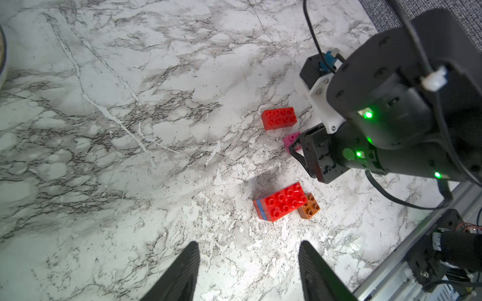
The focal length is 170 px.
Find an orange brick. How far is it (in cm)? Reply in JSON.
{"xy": [310, 208], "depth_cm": 28.5}
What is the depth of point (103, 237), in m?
0.219
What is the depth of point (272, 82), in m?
0.350
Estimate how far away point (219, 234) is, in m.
0.256
